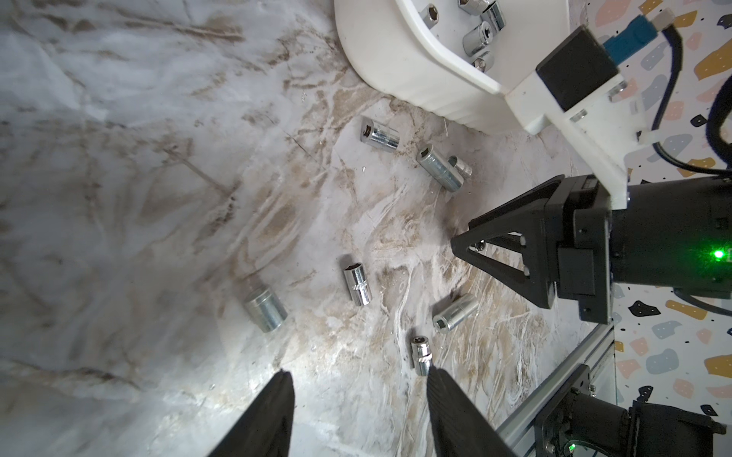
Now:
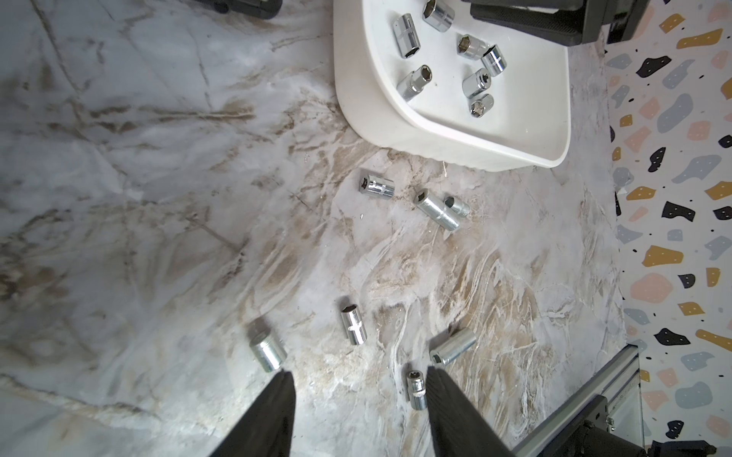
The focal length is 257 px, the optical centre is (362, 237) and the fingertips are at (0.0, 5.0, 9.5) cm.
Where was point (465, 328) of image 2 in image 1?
[466, 294]
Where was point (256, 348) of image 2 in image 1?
[251, 306]
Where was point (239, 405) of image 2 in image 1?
[232, 372]
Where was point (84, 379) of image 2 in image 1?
[35, 338]
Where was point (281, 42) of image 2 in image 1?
out of view
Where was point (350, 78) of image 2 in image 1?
[357, 2]
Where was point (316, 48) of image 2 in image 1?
out of view
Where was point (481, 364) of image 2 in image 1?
[481, 331]
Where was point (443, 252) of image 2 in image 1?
[445, 215]
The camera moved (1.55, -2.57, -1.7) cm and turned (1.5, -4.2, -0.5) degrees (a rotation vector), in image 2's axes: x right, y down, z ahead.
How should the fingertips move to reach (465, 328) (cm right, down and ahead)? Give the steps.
Same point in image 1: (466, 294)
Lens distortion: small
With the camera's turn undone = (466, 294) rotated by (-1.5, 4.2, 0.5) degrees = (489, 304)
Shift in x = 489 − 465 = 24 px
Pixels from centre = 489 − 362 = 127 px
Depth = (focal length × move right − pixels from centre × move ahead) / shift = (257 × 1.55 − 127 × (-1.7)) / 24 = (398.35 − (-215.9)) / 24 = 614.25 / 24 = 25.6 cm
Right of the camera ≈ 10.3 cm
Down from the camera ≈ 8.4 cm
From the fingertips = (right, down, depth) − fingertips = (10.3, 8.4, 25.6) − (0.0, 5.0, 9.5) = (10.3, 3.4, 16.1) cm
Between the fingers? no
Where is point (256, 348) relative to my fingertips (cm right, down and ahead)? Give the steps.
Same point in image 1: (251, 306)
Lens distortion: small, but non-square pixels can throw off triangulation
Depth ≈ 15.0 cm
Right of the camera ≈ -6.1 cm
Down from the camera ≈ 6.0 cm
From the fingertips = (right, down, depth) − fingertips = (-6.1, 6.0, 15.0) − (0.0, 5.0, 9.5) = (-6.1, 1.0, 5.5) cm
Between the fingers? no
